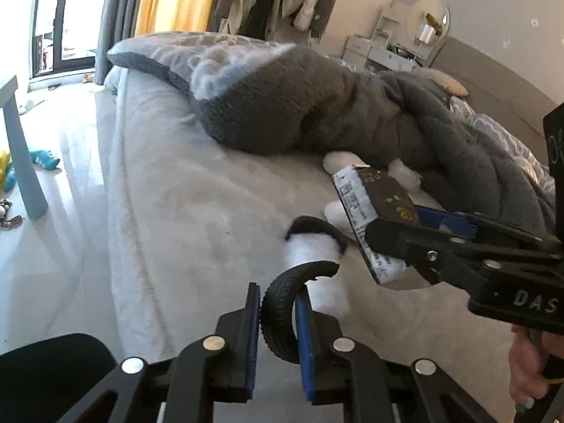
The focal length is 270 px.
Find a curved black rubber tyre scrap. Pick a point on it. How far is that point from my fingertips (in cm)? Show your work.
Where the fingertips would meet: pixel (277, 295), depth: about 13.1 cm
Curved black rubber tyre scrap: pixel (278, 302), depth: about 10.6 cm
Ahead = object depth - fingertip depth = 10.6 - 13.1 = -2.5 cm
Right of the fingertips: about 0.0 cm
Down from the fingertips: about -0.4 cm
Total distance = sqrt(ahead^2 + right^2 + down^2) = sqrt((-2.5)^2 + 0.0^2 + (-0.4)^2) = 2.5 cm
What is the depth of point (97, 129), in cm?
101.1
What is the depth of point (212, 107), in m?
0.270
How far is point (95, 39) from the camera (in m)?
1.325
